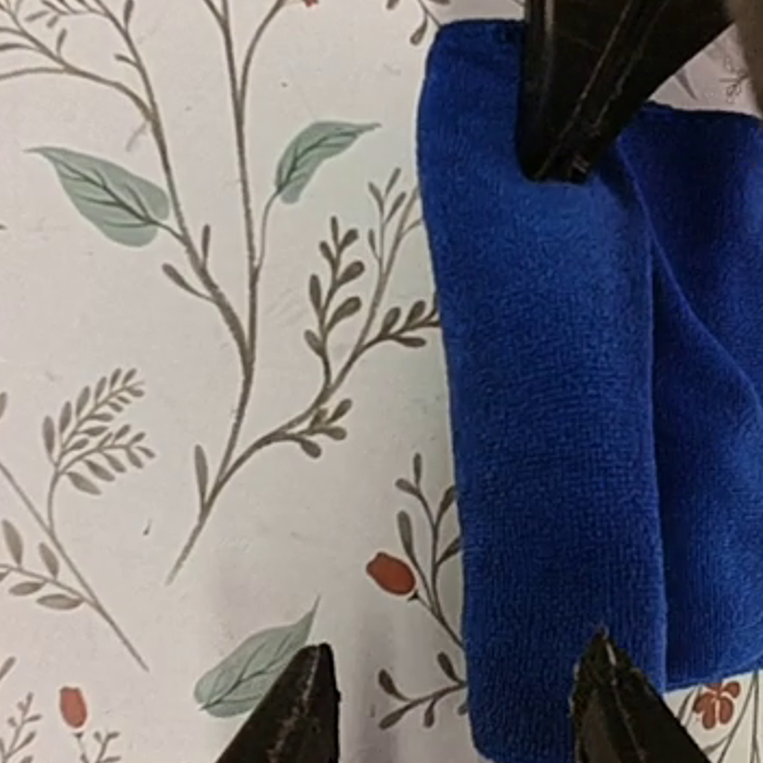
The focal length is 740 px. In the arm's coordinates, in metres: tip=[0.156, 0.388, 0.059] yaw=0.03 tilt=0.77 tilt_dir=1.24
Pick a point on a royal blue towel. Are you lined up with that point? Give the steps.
Royal blue towel: pixel (755, 443)
Going straight down, the gripper lands at: (378, 621)
Offset right in the image ≈ 0.082 m
Offset up in the image ≈ 0.033 m
Image right, in the arm's axes = (cos(yaw), sin(yaw)) = (cos(0.03), sin(0.03)) = (1.000, 0.030)
Image up, in the arm's axes = (-sin(yaw), cos(yaw)) = (-0.030, 1.000)
Move = offset right · image right + offset up · image up = 0.082 · (1.000, 0.030) + 0.033 · (-0.030, 1.000) = (0.081, 0.035) m
New position = tip + move = (0.156, 0.388) + (0.081, 0.035) = (0.237, 0.423) m
Distance to move = √(0.081² + 0.035²) = 0.088 m
Lined up (within 0.02 m)? 0.088 ≥ 0.02, so no
